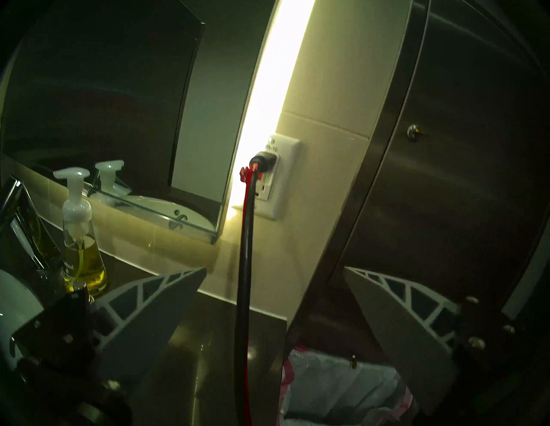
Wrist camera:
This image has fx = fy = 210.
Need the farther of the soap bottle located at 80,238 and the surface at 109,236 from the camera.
The surface at 109,236 sits farther back.
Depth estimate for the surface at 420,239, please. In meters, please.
0.295 meters.
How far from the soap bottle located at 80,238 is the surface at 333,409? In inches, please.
Looks like 31.0 inches.
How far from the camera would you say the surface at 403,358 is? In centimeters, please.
Roughly 6.1 centimeters from the viewpoint.
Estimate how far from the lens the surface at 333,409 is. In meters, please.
About 0.541 meters.
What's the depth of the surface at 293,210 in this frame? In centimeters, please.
Somewhere near 31.0 centimeters.
